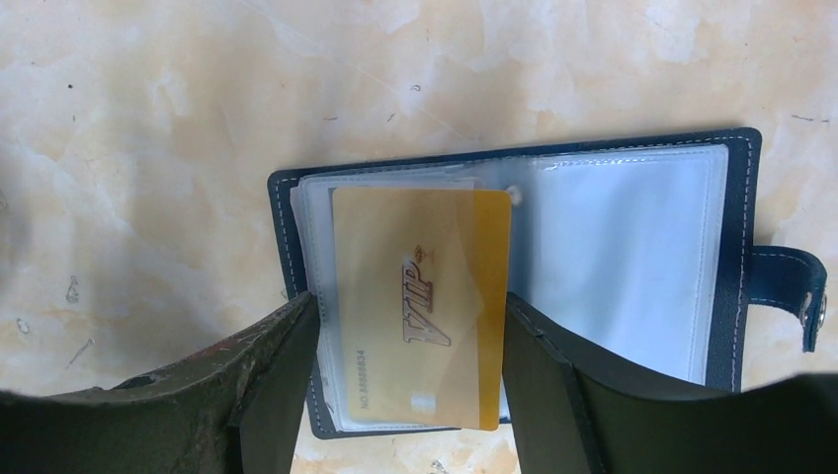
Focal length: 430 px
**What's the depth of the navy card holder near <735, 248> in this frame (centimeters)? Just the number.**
14.7

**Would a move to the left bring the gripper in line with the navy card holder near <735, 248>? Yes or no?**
No.

